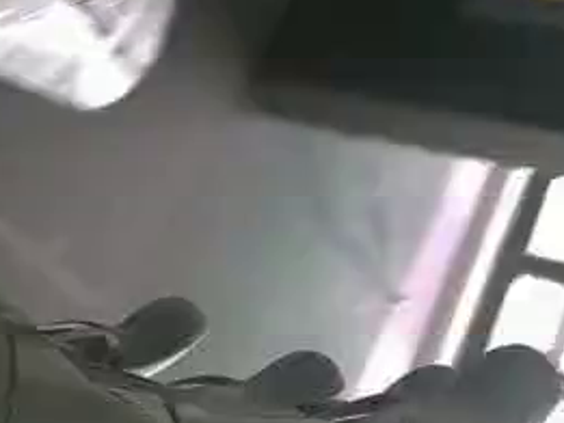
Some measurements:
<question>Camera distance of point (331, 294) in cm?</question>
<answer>approximately 64.0 cm</answer>
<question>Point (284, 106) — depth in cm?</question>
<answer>approximately 45.5 cm</answer>
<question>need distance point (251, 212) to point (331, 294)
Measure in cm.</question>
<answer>approximately 16.1 cm</answer>
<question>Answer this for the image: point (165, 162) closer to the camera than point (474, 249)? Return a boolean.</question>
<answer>true</answer>
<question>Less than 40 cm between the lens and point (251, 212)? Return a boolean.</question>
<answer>false</answer>
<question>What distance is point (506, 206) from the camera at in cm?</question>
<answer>approximately 296.0 cm</answer>
